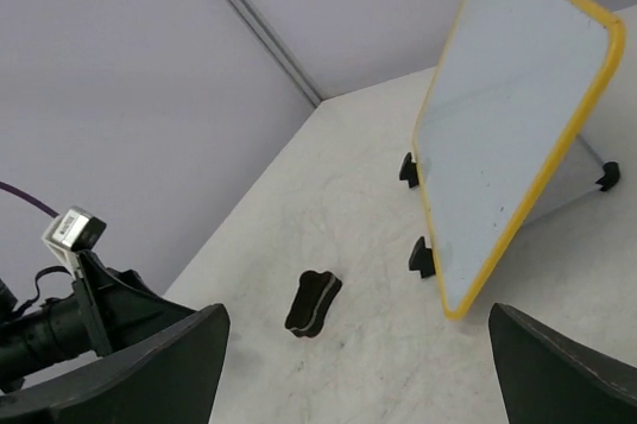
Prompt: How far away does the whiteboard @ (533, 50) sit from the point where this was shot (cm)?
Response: 28.7 cm

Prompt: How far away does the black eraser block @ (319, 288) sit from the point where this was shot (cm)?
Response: 47.6 cm

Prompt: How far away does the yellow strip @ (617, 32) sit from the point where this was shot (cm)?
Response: 20.6 cm

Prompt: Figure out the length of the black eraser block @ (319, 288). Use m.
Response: 0.072 m

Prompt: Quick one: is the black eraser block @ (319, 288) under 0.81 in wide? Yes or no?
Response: No

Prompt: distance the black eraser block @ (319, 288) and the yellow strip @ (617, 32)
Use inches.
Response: 13.3 in

